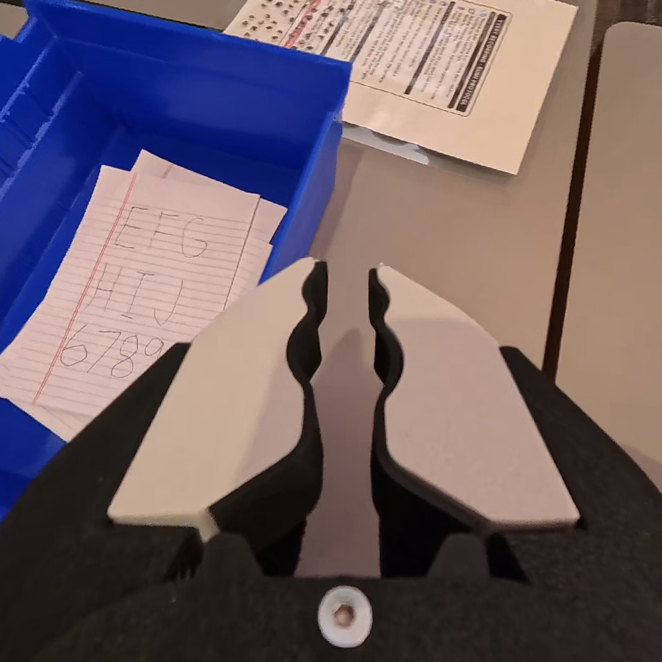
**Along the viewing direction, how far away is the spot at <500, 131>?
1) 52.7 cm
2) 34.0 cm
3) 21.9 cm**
2

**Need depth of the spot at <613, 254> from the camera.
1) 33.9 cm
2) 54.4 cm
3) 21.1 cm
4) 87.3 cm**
1

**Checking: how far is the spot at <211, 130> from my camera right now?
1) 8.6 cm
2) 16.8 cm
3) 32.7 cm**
3

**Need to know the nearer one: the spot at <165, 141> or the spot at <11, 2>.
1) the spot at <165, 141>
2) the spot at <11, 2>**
1

